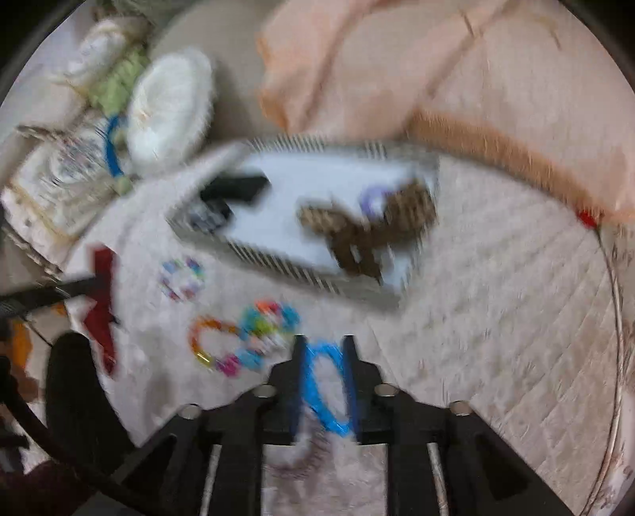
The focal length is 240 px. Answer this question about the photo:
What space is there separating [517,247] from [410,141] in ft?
0.838

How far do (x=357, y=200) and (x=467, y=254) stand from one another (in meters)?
0.148

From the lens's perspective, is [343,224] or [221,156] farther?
[221,156]

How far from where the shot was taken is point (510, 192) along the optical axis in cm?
27.0

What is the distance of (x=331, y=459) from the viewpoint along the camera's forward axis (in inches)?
5.60

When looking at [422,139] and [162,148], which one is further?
[162,148]

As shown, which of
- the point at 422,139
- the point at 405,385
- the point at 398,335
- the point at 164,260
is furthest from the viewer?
the point at 422,139

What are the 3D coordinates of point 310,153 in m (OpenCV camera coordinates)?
(-0.016, -0.213, 0.368)

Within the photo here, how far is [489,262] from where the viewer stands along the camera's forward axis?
0.701ft

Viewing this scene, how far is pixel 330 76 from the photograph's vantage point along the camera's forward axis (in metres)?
0.328

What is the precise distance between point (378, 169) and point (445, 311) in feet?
0.763

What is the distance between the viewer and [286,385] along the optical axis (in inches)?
3.34

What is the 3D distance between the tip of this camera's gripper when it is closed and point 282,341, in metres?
0.076

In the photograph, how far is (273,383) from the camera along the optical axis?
0.086 m

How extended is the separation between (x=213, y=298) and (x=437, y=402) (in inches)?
9.25

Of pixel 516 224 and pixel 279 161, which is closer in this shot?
pixel 516 224

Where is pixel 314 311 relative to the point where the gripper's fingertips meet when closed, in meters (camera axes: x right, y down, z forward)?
(-0.006, -0.009, 0.090)

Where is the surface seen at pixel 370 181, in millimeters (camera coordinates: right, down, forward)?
(70, -137, 312)

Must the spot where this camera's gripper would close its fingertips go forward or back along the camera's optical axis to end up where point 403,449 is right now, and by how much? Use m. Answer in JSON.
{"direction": "back", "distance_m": 0.078}

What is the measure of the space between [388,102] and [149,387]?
0.500m

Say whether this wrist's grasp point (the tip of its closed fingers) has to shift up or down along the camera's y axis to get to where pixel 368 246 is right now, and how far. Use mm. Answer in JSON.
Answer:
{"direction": "up", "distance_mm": 68}

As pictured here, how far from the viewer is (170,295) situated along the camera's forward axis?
26.0 centimetres

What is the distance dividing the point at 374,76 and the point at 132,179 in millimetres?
754

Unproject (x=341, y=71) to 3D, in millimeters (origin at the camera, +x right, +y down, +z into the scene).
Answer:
(39, -369, 310)

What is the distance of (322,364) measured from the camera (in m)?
0.189

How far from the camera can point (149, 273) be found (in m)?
0.293

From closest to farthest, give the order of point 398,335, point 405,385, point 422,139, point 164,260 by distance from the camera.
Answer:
point 405,385
point 398,335
point 164,260
point 422,139
